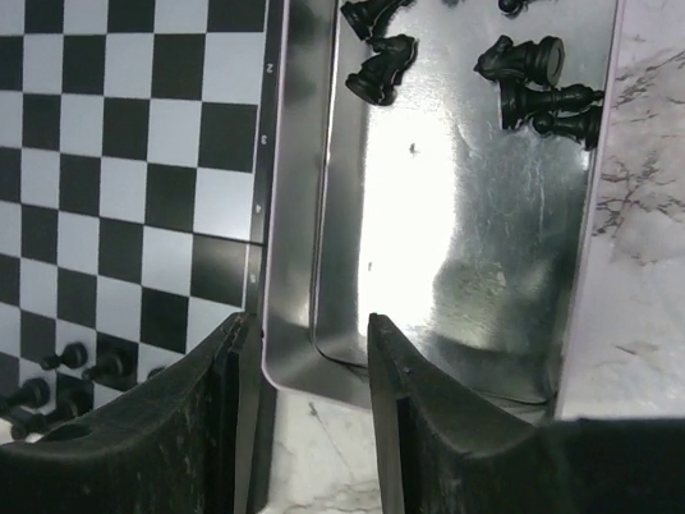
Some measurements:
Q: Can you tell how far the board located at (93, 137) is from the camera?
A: 29.3 centimeters
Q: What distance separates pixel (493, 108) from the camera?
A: 22.6 centimeters
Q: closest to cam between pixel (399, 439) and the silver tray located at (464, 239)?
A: pixel (399, 439)
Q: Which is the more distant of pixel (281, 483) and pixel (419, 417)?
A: pixel (281, 483)
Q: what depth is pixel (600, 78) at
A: 20.9 centimeters
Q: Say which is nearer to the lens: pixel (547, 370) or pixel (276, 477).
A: pixel (547, 370)
